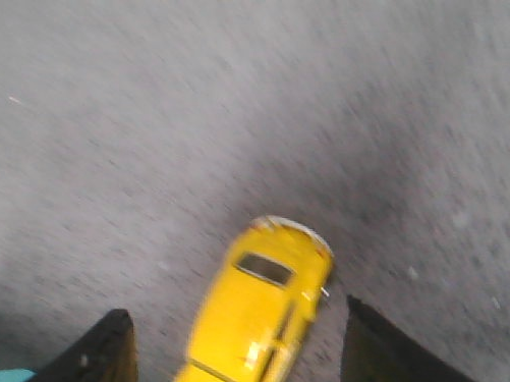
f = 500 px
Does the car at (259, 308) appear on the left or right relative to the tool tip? right
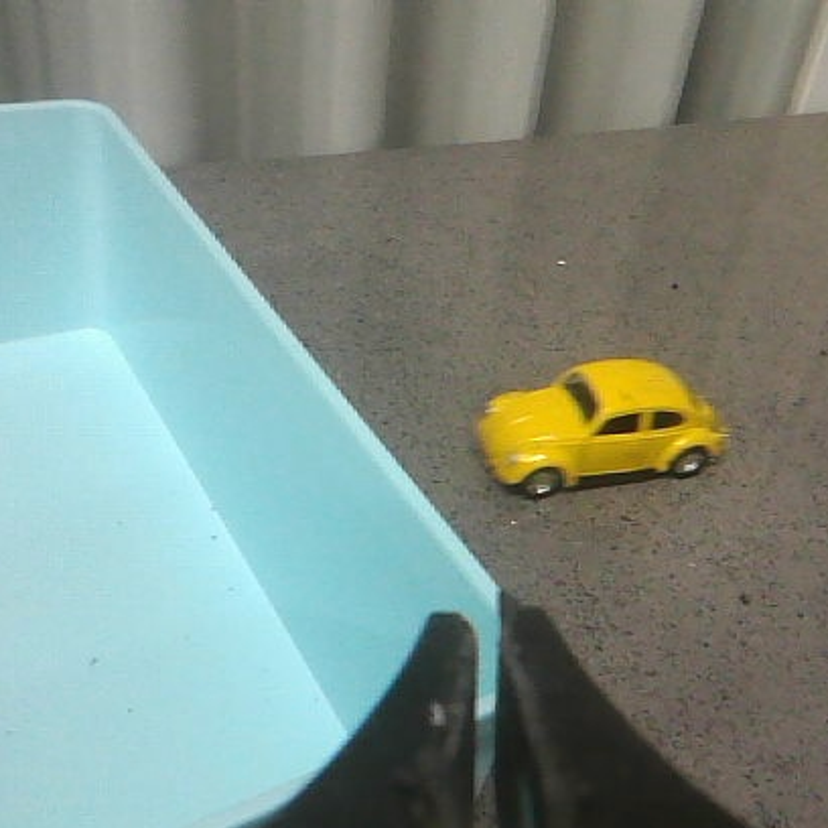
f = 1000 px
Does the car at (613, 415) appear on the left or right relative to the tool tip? right
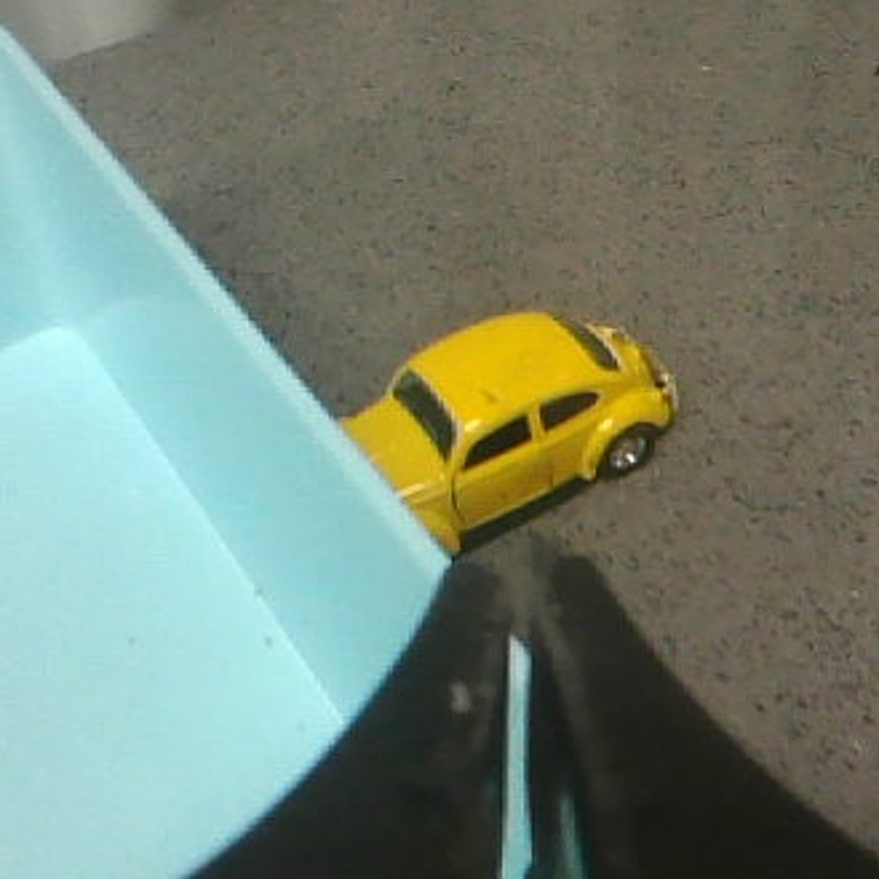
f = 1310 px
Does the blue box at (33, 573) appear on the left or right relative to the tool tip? left
